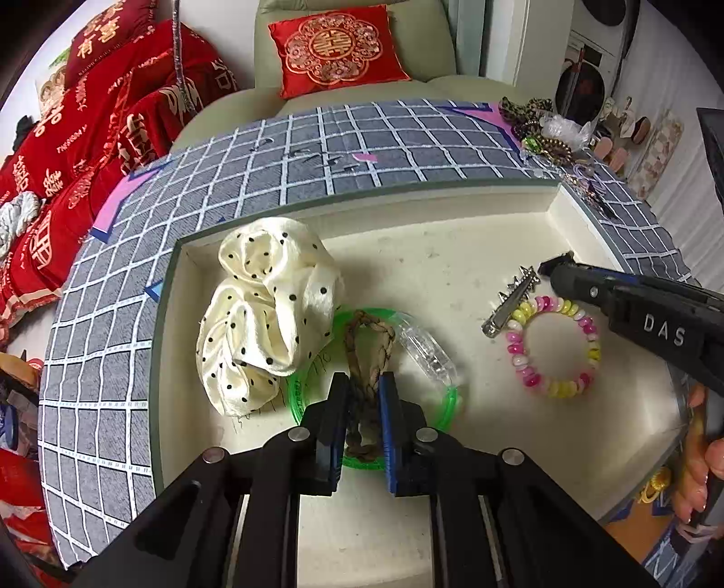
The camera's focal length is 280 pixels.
<question>From this vantage point, how far off is the point at (207,457)?</question>
<answer>62 mm</answer>
<question>Between the point at (284,215) and the point at (207,457), how far is it?</question>
<answer>136 mm</answer>
<question>Who's farther from the camera here, the point at (388,292) or the point at (250,268)?</question>
<answer>The point at (388,292)</answer>
<question>ok so the point at (473,93) and the point at (284,215), which one is further away from the camera in this shot</question>
<answer>The point at (473,93)</answer>
<question>Depth of the point at (284,383) from the viewer?</question>
<answer>128 mm</answer>
<question>What's the z-distance of the point at (200,282) from the camera?</question>
<answer>159 mm</answer>
<question>need distance the point at (473,93) to the point at (284,383)</question>
<answer>861 mm</answer>
